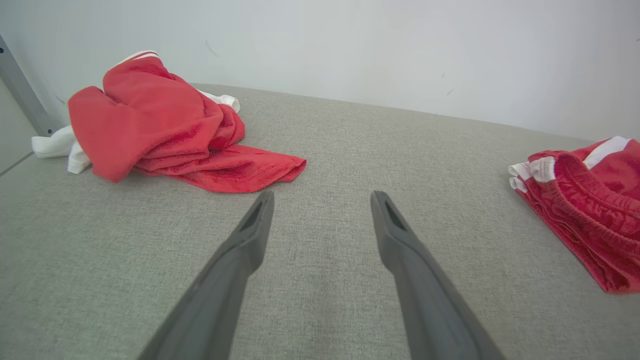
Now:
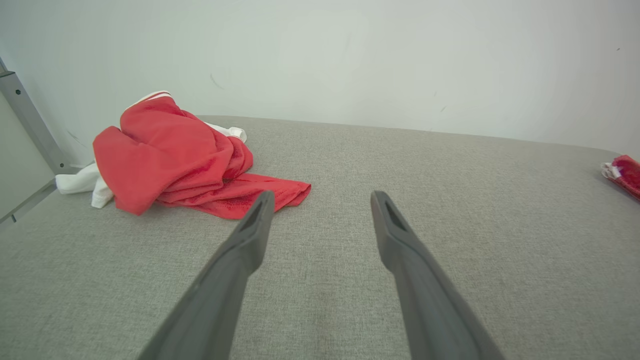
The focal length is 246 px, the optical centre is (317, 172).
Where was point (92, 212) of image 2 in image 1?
[68, 178]
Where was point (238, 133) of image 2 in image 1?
[230, 101]
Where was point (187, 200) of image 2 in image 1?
[169, 169]
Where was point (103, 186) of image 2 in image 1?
[78, 149]
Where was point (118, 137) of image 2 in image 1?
[97, 97]
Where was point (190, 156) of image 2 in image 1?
[174, 121]
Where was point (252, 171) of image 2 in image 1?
[243, 142]
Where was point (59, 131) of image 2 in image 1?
[47, 95]
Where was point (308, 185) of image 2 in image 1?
[303, 160]
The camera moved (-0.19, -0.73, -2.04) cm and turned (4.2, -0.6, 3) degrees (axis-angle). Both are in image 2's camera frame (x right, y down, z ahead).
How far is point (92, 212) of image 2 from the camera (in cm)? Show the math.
Match in image 1: (68, 178)
Lens distortion: too large to triangulate
Depth by eye ≈ 24.7 cm
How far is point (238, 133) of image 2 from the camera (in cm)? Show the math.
Match in image 1: (230, 101)
Lens distortion: small
Corrected for the turn = (230, 101) rotated by (-4.2, 0.6, -3) degrees = (231, 125)
Disparity in y = 125 − 133 = -8 px, too small to triangulate
Depth by eye ≈ 34.3 cm
